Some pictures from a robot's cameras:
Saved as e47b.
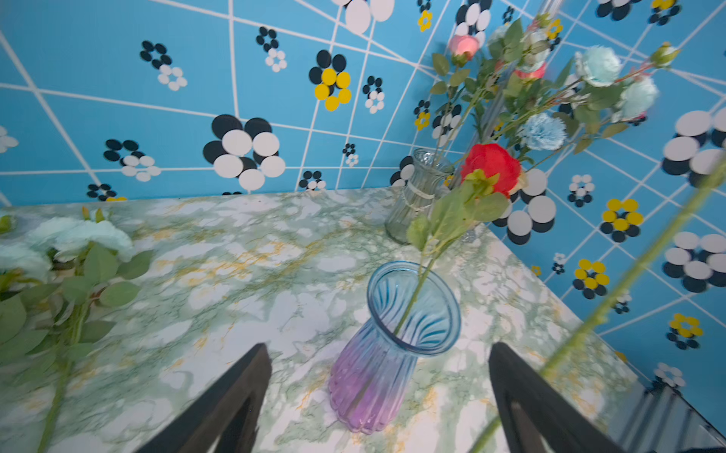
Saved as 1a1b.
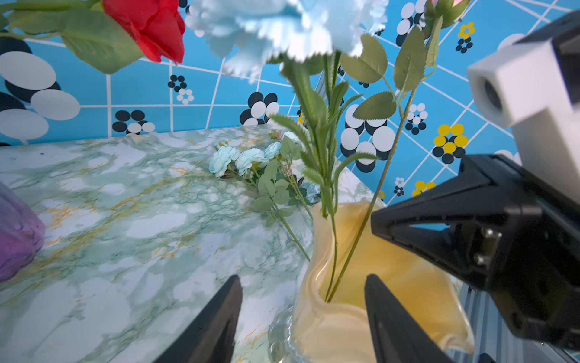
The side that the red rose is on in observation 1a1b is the left.
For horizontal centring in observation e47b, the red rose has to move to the left.
